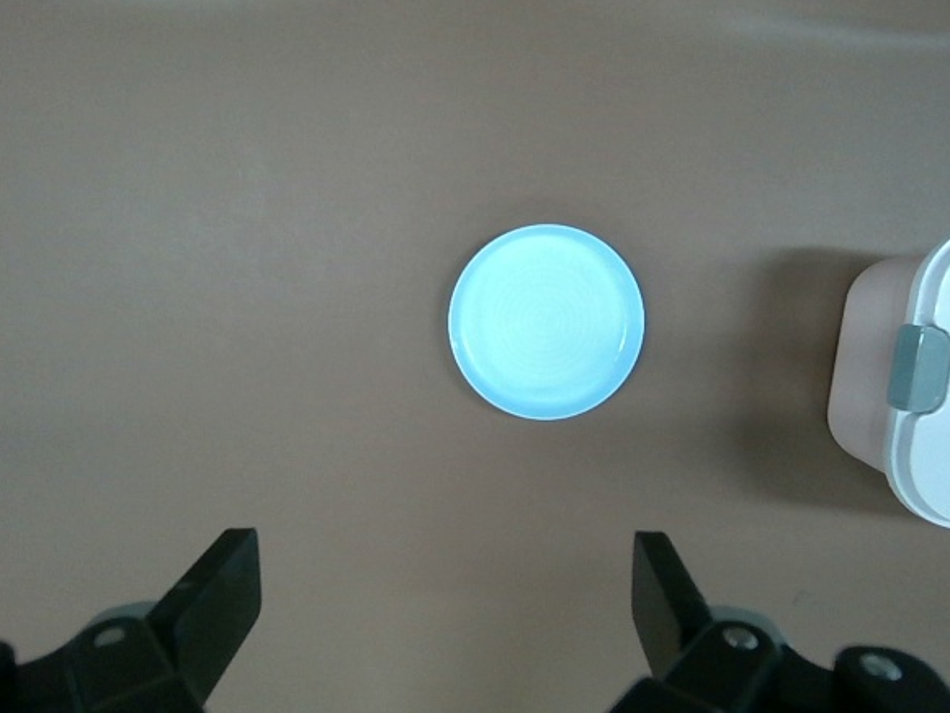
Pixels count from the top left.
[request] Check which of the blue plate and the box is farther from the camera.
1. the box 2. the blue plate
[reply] 2.
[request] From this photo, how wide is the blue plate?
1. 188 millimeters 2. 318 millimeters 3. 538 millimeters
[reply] 1.
